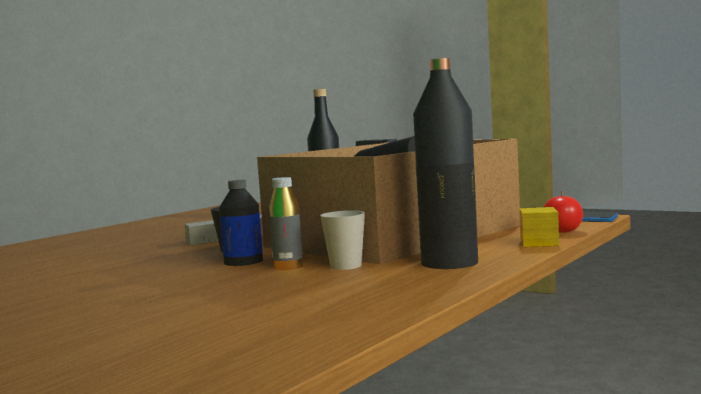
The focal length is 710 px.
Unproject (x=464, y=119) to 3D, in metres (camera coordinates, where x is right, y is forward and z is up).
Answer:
(0.167, 1.043, 0.114)

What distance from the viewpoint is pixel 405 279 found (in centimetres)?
101.3

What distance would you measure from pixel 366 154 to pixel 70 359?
69.3 centimetres

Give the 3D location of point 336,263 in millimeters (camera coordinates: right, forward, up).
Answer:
(-21, 1103, -102)

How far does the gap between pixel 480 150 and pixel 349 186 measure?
0.944 ft

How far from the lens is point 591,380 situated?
7.381ft

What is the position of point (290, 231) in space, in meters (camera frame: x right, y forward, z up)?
(-0.094, 1.119, -0.055)

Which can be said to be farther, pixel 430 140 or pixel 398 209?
pixel 398 209

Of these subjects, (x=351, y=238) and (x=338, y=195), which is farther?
(x=338, y=195)

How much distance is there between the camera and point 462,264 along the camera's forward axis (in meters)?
1.061

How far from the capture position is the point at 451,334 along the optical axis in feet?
9.138

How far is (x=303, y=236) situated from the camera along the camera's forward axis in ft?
4.097

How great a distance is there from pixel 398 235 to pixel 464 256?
131mm

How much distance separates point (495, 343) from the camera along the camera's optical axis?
104.43 inches

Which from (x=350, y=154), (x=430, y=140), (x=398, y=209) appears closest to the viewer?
(x=430, y=140)

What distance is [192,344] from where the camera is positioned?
0.777 meters

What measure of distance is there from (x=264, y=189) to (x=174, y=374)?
655 mm

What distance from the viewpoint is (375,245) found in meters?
1.123

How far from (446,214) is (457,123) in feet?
0.439

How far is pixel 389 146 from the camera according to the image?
1.271 metres

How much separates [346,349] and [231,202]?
0.507 metres

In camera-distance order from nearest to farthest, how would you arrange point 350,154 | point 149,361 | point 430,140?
point 149,361, point 430,140, point 350,154
